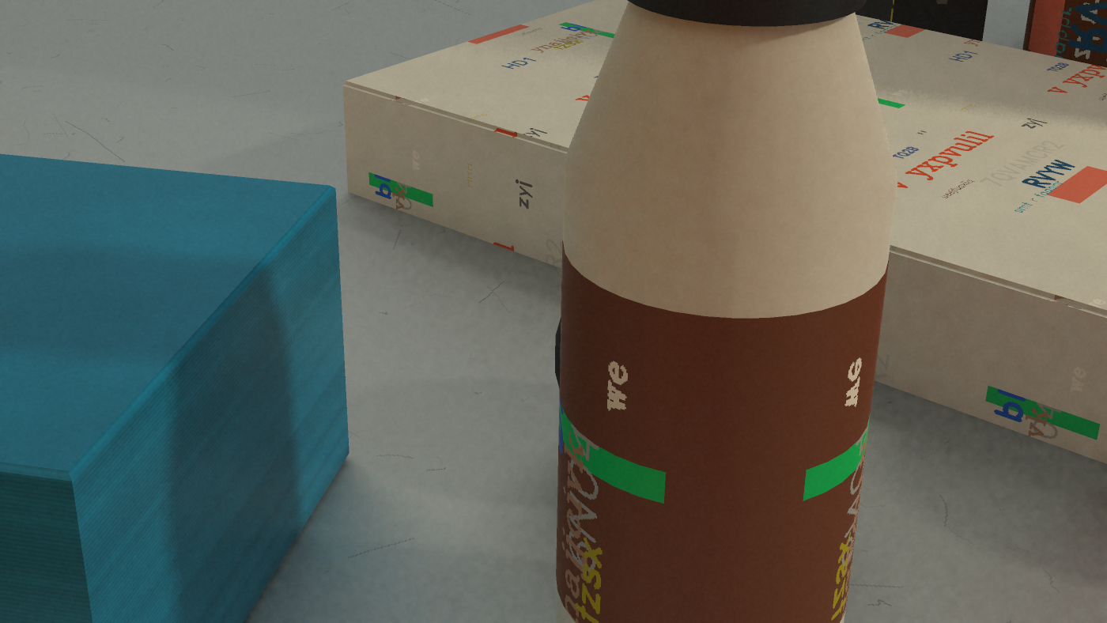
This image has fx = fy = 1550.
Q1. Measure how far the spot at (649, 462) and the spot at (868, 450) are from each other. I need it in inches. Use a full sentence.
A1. Between the spot at (649, 462) and the spot at (868, 450), the distance is 4.1 in.

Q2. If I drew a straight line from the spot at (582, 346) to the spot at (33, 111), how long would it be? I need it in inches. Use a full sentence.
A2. A string stretched from the spot at (582, 346) to the spot at (33, 111) would measure 11.9 in.

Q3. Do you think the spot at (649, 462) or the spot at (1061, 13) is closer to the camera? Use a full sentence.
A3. Between the spot at (649, 462) and the spot at (1061, 13), the one closer to the camera is the spot at (649, 462).

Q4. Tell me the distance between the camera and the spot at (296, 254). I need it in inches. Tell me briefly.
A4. The depth at the spot at (296, 254) is 9.7 in.

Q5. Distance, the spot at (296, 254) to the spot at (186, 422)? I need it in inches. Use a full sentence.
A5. The real-world distance between the spot at (296, 254) and the spot at (186, 422) is approximately 1.7 in.

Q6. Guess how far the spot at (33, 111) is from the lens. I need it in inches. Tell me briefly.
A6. The spot at (33, 111) sits 17.8 in from the camera.

